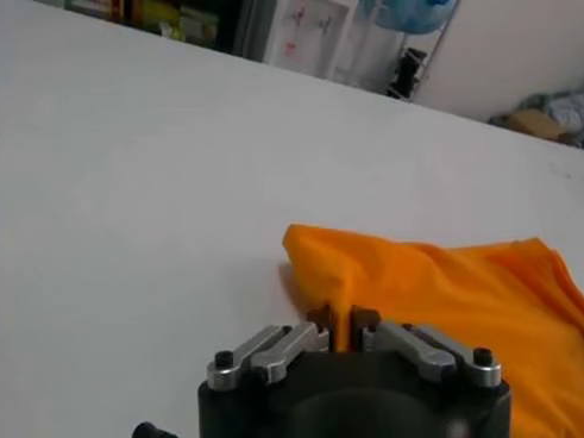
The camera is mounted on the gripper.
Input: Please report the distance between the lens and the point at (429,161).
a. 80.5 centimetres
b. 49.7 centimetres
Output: b
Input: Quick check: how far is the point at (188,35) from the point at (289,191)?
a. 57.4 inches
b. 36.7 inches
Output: a
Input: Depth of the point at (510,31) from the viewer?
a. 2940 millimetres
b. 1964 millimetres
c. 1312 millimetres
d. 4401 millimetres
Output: b
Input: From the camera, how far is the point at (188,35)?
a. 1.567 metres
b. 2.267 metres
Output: a
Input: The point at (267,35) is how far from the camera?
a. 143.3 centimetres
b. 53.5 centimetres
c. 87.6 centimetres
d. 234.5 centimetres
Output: a
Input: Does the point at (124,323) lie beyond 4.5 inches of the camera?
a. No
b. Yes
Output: b
